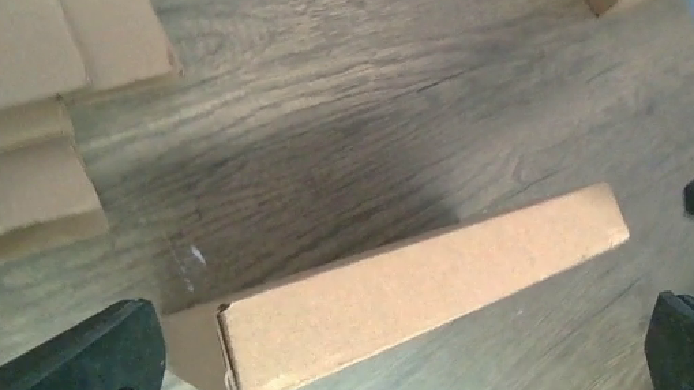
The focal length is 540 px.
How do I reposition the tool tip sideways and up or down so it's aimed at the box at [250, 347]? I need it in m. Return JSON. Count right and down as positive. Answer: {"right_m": -0.048, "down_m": 0.057}
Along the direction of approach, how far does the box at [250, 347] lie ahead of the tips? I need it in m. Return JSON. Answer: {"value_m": 0.049}
